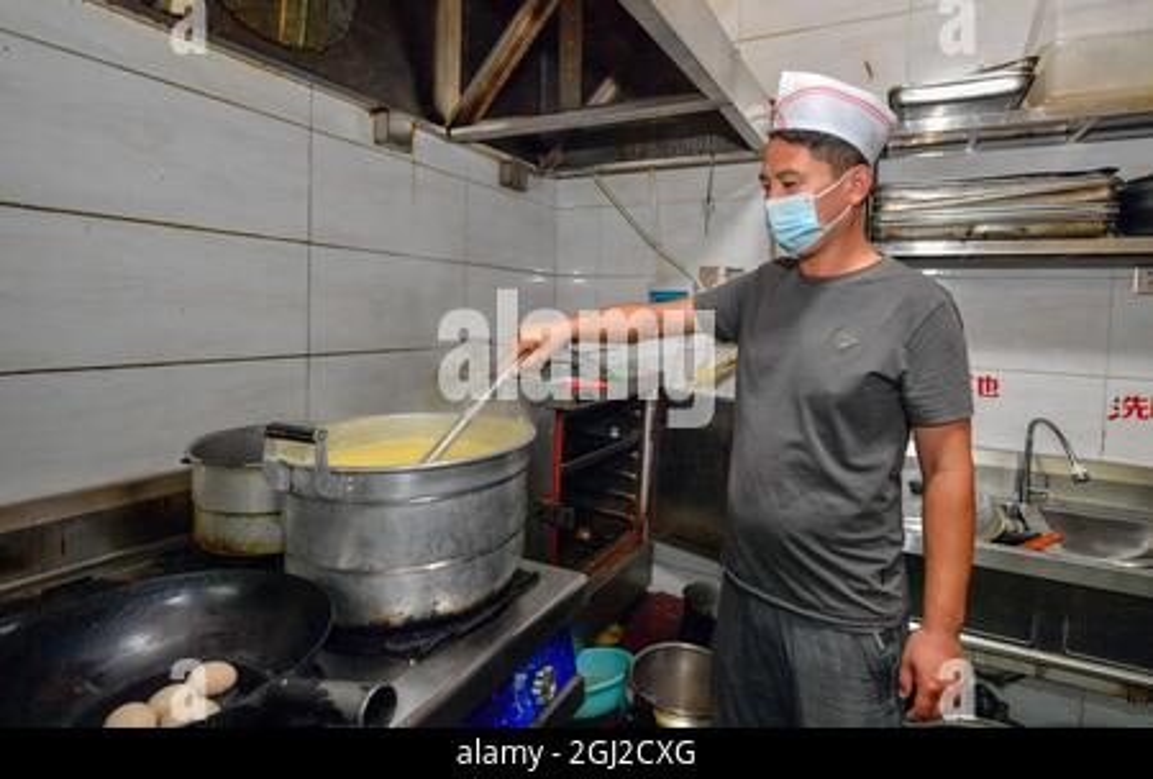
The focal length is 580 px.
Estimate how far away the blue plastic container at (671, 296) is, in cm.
225.2
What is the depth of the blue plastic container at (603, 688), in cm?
173.0
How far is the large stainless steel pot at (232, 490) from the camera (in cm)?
98.6
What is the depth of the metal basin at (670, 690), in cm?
178.4
